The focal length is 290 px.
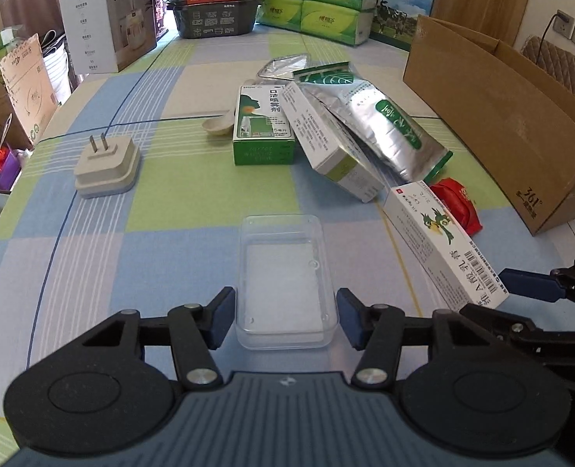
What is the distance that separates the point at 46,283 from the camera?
17.4cm

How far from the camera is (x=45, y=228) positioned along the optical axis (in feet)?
0.67

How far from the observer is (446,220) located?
20.2cm

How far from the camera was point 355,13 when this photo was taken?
0.43 m

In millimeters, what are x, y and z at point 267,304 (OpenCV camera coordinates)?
(-13, 46, 186)

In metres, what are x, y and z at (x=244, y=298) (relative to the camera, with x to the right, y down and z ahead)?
(-0.028, 0.042, 0.187)

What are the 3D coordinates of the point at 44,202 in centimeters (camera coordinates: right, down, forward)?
(-25.2, -3.0, 22.3)

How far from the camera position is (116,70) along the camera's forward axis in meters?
0.39

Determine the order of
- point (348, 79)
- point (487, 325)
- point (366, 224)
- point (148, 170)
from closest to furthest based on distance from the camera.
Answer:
point (487, 325), point (366, 224), point (148, 170), point (348, 79)

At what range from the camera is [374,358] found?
0.226ft

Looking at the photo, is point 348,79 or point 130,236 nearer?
point 130,236

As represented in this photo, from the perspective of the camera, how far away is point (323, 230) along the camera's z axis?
0.738 feet

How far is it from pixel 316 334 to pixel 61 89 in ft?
5.14

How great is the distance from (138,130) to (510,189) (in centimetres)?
43.9

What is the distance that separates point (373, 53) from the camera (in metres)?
0.49

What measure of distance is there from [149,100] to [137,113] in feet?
0.11

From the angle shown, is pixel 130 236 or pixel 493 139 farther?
pixel 493 139

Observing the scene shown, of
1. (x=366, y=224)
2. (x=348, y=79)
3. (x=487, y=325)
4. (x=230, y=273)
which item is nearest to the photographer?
(x=487, y=325)

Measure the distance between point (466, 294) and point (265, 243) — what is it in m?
0.15

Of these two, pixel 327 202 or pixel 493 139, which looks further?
pixel 493 139

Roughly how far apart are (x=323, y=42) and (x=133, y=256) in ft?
1.79

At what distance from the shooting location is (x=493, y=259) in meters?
0.22

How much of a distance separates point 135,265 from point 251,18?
559 mm
